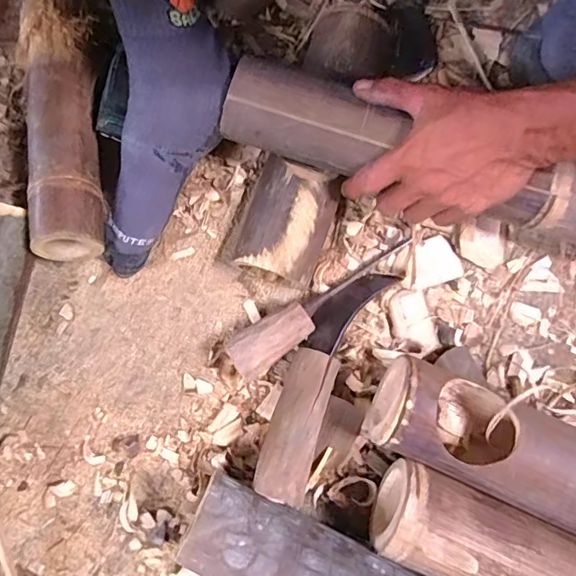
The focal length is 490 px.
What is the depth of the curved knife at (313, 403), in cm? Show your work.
Edges: (367, 275), (290, 506)
Real size across the view ~ 21.5 cm
Size in the image = sqrt((367 - 290)**2 + (506 - 275)**2) = 243 px
Distance = focal length * real size / size in the image = 490 * 21.5 / 243 = 43.4 cm
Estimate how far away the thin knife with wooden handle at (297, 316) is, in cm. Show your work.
Edges: (243, 379), (411, 236)
Real size across the view ~ 20.7 cm
Size in the image = sqrt((411 - 243)**2 + (379 - 236)**2) = 221 px
Distance = focal length * real size / size in the image = 490 * 20.7 / 221 = 45.9 cm
